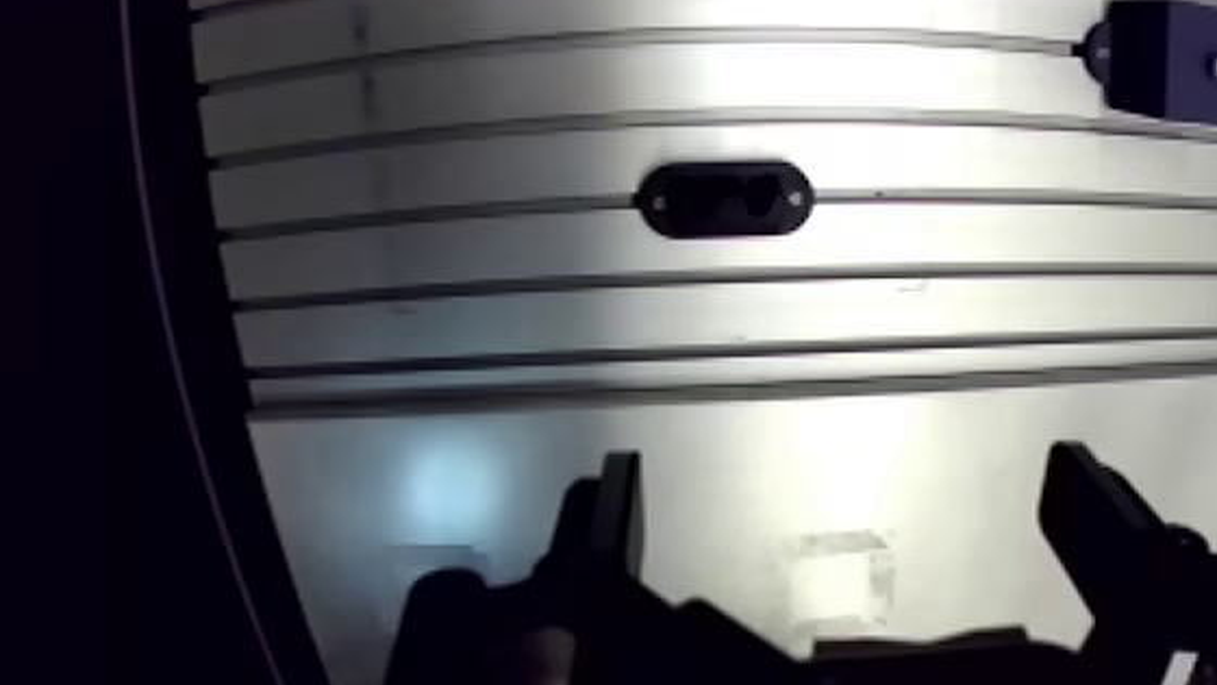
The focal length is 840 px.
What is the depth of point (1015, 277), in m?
0.532
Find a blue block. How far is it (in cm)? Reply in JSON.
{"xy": [1185, 57], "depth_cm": 40.7}
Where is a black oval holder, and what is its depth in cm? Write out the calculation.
Location: (729, 201)
Opposite edges: (633, 201), (813, 197)
Size in the image = √((813 − 633)² + (201 − 197)²) = 180 px
Actual size ≈ 10.8 cm
Distance = focal length × actual size / size in the image = 840 × 10.8 / 180 = 50.4 cm
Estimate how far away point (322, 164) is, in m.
0.477
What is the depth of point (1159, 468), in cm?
58.5
